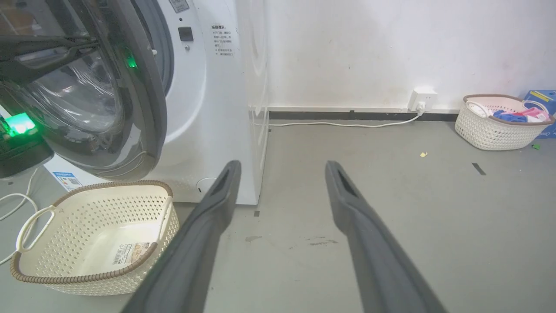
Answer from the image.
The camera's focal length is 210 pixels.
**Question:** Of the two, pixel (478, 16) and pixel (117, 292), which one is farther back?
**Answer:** pixel (478, 16)

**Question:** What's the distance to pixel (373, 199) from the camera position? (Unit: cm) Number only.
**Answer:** 67.6

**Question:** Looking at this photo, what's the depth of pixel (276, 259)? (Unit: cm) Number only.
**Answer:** 54.3

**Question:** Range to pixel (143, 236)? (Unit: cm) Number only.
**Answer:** 58.5

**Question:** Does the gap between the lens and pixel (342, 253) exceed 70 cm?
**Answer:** no

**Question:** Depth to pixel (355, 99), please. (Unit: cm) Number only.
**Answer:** 96.4

